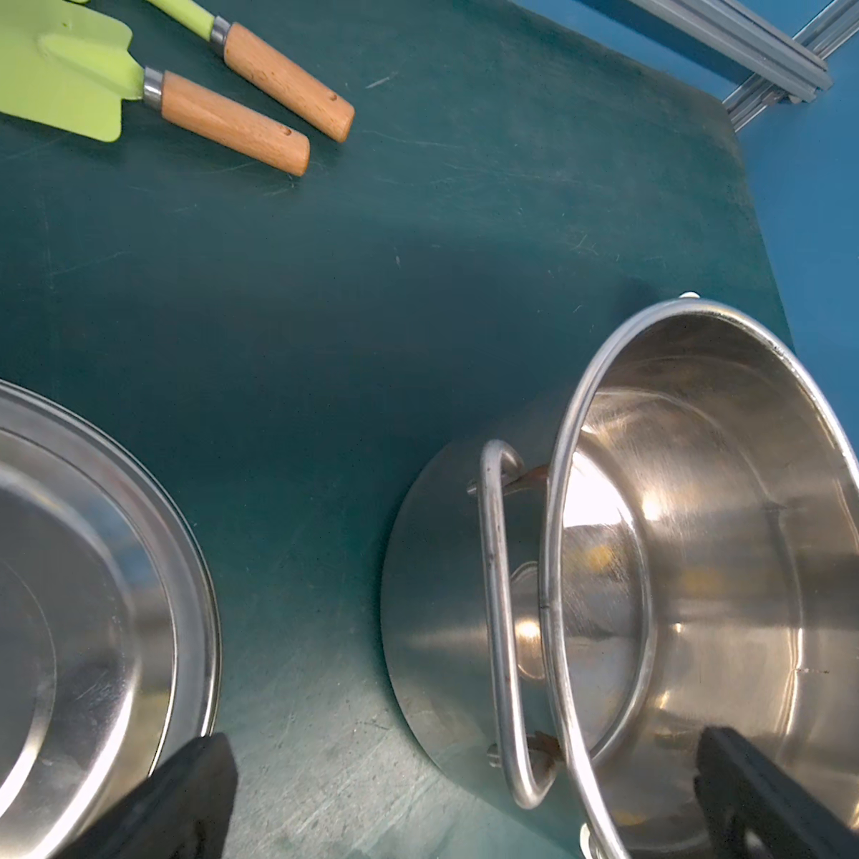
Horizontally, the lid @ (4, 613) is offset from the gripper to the left.
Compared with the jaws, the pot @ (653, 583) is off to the right.
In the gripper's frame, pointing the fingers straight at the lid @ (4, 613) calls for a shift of 7.4 inches to the left and 2.2 inches down.
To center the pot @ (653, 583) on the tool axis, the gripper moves 6.1 inches to the right and 7.4 inches down.
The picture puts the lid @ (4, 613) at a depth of 7.7 inches.
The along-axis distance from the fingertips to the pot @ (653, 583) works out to 9.8 inches.
